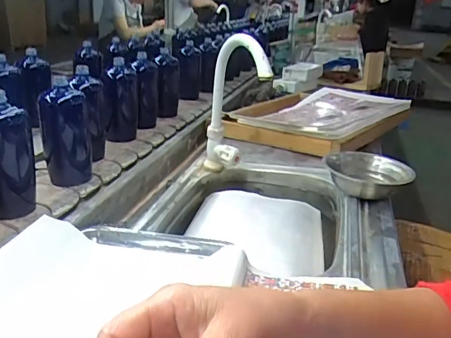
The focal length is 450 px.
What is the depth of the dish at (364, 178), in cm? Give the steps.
Opposite edges: (325, 163), (415, 176)
Real span ≈ 17.7 cm
Apparent span = √((415 - 325)² + (176 - 163)²) = 91 px
Depth = focal length × real span / apparent span = 450 × 17.7 / 91 = 87.5 cm
